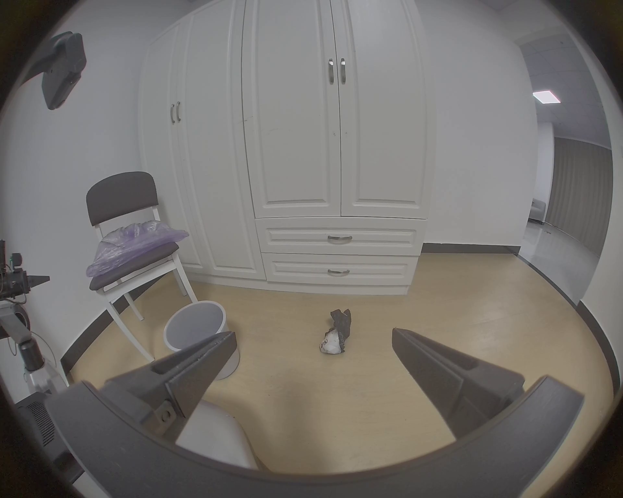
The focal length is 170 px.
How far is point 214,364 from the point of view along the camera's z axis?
0.062 meters

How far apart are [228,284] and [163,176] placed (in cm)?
77.8

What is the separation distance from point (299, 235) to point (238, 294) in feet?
1.792

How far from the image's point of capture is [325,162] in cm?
62.3

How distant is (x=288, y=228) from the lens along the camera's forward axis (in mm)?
771

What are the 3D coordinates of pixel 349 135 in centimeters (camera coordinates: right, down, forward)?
(14.7, -44.0, 56.2)

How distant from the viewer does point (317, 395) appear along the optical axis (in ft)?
1.490

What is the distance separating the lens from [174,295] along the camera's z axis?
0.920 metres

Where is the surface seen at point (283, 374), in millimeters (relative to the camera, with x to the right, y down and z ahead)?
(-101, 459, 525)

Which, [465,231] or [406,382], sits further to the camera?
[465,231]

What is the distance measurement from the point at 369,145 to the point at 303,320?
814 millimetres

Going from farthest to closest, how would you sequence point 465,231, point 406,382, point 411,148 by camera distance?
point 465,231 > point 411,148 > point 406,382

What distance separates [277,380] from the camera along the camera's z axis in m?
0.505

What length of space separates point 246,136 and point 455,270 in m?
1.565

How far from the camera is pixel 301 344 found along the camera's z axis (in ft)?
2.131

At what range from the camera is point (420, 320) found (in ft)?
2.291

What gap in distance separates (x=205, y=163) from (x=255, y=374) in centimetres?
94.3

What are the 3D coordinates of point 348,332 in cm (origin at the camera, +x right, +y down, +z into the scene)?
(14.7, 33.0, 62.6)

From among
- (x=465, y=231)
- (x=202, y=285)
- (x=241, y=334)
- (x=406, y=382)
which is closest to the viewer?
(x=406, y=382)

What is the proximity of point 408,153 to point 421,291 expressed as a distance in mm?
759

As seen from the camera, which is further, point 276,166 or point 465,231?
point 465,231

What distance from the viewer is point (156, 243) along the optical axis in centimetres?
50.7

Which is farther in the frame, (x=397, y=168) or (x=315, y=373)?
(x=397, y=168)
